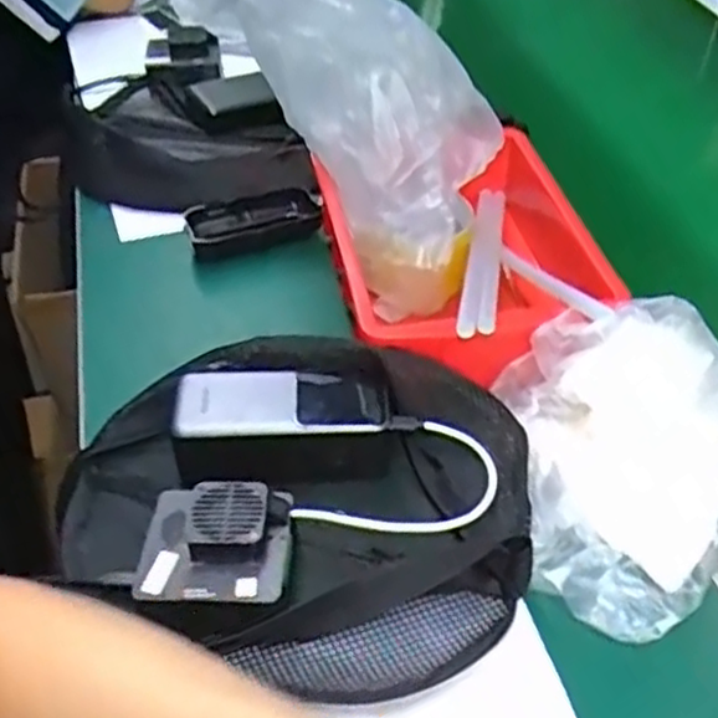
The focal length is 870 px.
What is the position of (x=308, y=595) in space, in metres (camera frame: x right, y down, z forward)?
(-0.026, 0.123, 0.449)

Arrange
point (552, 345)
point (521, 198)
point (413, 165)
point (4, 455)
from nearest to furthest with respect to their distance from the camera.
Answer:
1. point (552, 345)
2. point (413, 165)
3. point (521, 198)
4. point (4, 455)

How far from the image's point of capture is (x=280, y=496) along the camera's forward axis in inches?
19.07

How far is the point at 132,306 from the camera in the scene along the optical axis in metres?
0.710

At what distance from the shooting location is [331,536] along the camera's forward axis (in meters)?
0.474

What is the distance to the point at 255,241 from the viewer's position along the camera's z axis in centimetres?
71.6

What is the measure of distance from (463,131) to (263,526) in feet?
1.002

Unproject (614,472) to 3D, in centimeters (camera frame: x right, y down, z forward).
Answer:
(16.8, 7.5, 56.1)

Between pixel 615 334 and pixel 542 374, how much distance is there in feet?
0.168

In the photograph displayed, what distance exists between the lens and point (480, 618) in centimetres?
45.5

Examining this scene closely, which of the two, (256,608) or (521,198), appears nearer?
(256,608)

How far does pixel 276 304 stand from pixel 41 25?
2.530ft

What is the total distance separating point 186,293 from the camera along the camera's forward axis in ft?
2.331

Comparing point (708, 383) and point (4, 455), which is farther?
point (4, 455)

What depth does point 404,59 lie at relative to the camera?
570 millimetres

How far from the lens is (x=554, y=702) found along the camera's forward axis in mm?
438

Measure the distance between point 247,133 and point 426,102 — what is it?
0.306 m

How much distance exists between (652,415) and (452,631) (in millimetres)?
195

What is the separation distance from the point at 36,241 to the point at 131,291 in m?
0.231

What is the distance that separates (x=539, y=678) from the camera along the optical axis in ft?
1.453

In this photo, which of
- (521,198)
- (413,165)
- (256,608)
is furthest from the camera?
(521,198)

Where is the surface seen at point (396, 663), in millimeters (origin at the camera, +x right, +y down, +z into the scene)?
(20, 160, 450)

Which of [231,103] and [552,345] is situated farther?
[231,103]
